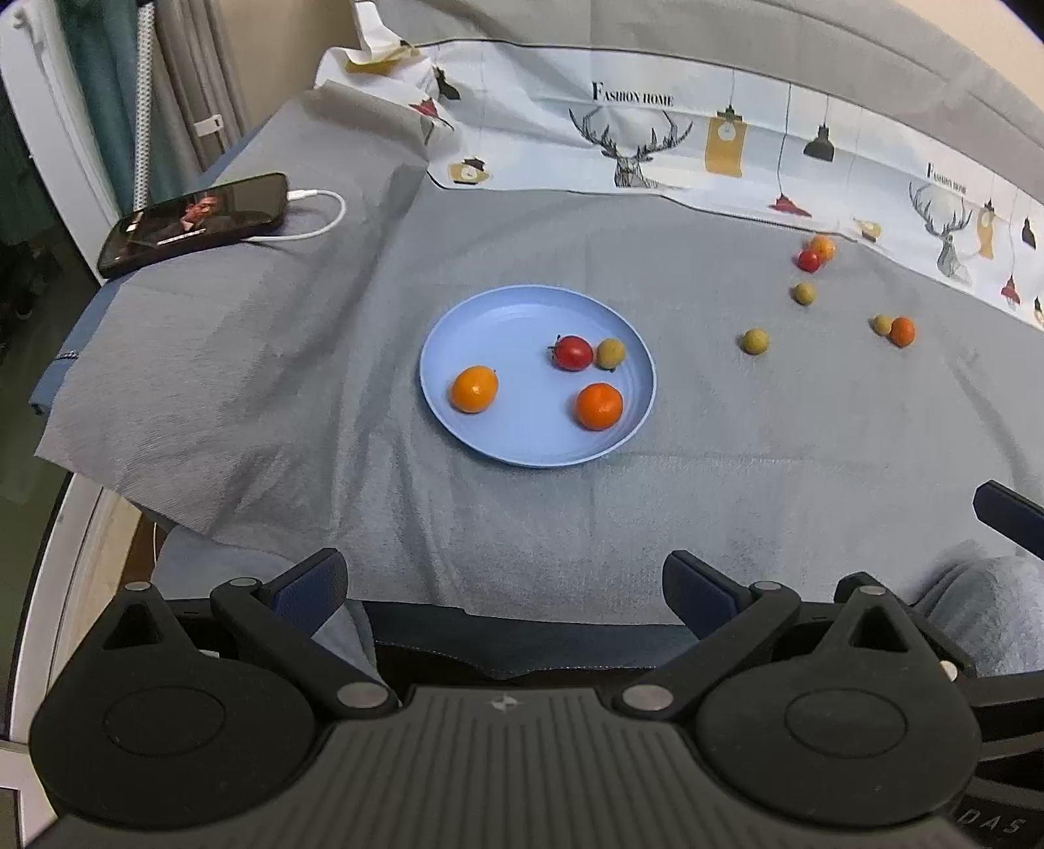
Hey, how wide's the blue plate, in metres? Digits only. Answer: 0.192
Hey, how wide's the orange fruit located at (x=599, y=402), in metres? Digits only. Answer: 0.037
